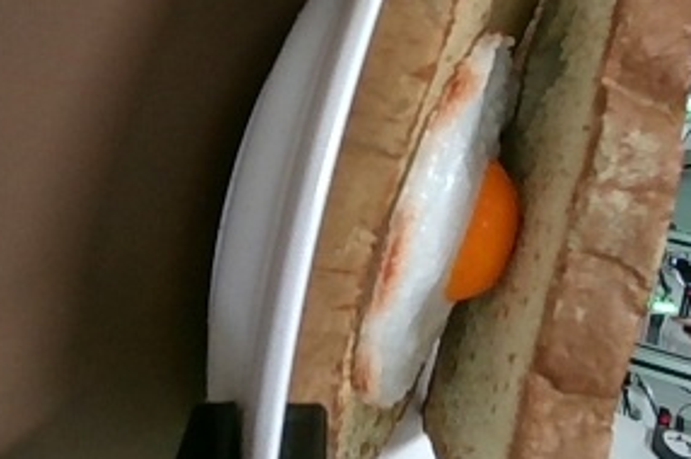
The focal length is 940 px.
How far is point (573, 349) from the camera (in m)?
0.170
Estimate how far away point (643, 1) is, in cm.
17.7
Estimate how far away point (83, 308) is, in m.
0.149
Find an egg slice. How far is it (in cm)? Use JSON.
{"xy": [460, 141], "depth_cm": 18.3}
